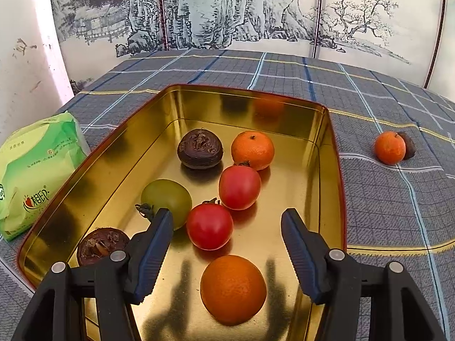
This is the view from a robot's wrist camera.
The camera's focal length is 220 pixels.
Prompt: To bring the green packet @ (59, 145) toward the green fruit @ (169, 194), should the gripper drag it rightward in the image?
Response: Yes

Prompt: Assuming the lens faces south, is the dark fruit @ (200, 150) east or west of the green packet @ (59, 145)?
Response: West

